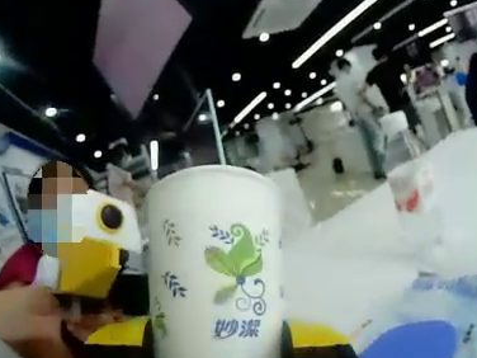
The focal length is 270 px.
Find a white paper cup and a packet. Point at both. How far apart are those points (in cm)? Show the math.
White paper cup: at (213, 269), depth ≈ 9.0 cm
Packet: at (429, 335), depth ≈ 14.2 cm
Gap across the image ≈ 18.6 cm
Depth gap = 14.2 − 9.0 = 5.2 cm
Distance = √(gap across the image² + depth gap²) = √(18.6² + 5.2²) = 19.3 cm
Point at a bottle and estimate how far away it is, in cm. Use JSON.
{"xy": [414, 191], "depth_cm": 23.8}
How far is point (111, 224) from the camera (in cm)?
21.1
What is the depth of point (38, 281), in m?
0.19
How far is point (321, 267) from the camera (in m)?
0.38
